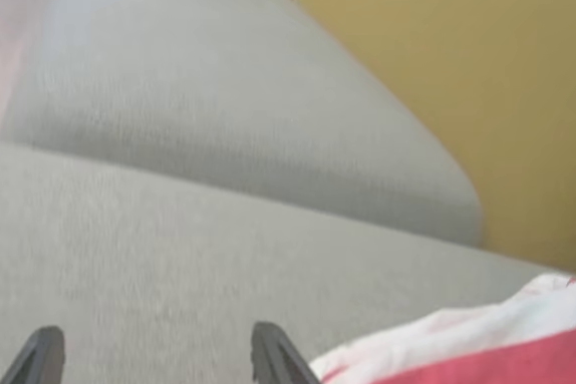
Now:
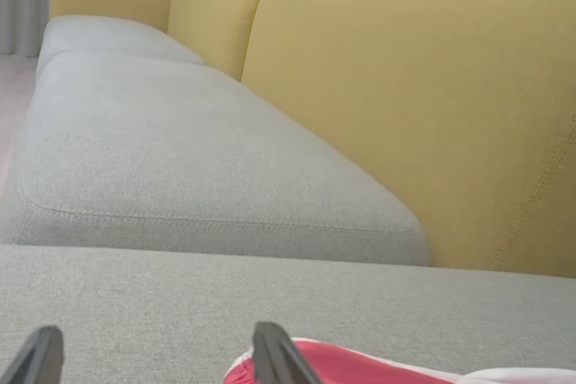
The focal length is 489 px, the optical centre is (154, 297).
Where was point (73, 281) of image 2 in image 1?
[107, 211]
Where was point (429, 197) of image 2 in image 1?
[492, 171]
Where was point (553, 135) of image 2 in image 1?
out of view
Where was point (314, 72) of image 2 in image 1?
[384, 3]
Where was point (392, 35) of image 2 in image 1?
out of view
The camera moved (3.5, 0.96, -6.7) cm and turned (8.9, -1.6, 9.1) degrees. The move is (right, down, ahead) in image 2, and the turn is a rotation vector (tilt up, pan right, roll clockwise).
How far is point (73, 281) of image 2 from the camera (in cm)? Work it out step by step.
Same point in image 1: (107, 211)
Lens distortion: small
With the camera's turn undone = (107, 211) rotated by (-8.9, 1.6, -9.1) degrees = (114, 295)
Shift in x = 114 - 73 = 41 px
Pixels from centre = 114 - 154 = -40 px
Depth = (focal length * move right - pixels from centre * move ahead) / shift = (489 * 3.5 - (-40) * (-6.7)) / 41 = (1711.5 - 268) / 41 = 1443.5 / 41 = 35.2 cm
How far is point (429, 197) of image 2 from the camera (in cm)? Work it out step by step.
Same point in image 1: (492, 171)
Lens distortion: too large to triangulate
Estimated depth: about 69.6 cm
